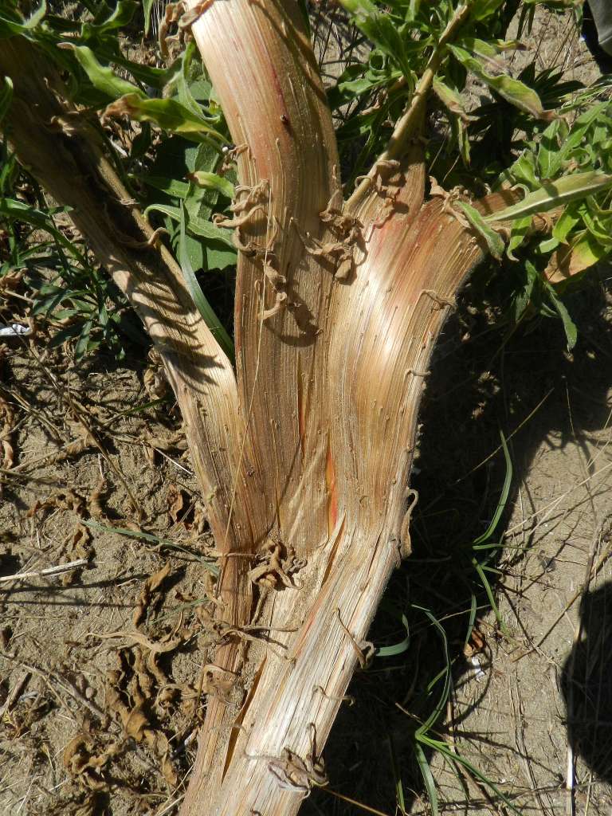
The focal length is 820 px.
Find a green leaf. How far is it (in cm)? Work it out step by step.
Pixel: (200, 295)
Edges: (180, 206), (231, 360)
Size in pixels = √((231 − 180)² + (360 − 206)²) = 162 px
Physical size ≈ 6.7 cm
Depth = focal length × physical size ÷ size in pixels = 820 × 6.7 ÷ 162 = 33.9 cm
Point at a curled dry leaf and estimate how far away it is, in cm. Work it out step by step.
Pixel: (139, 725)
Edges: (107, 675), (177, 783)
Size in pixels = √((177 − 107)² + (783 − 675)²) = 129 px
Physical size ≈ 6.0 cm
Depth = focal length × physical size ÷ size in pixels = 820 × 6.0 ÷ 129 = 38.1 cm
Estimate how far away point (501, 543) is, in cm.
42.2
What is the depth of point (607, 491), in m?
0.43
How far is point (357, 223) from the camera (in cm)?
33.7
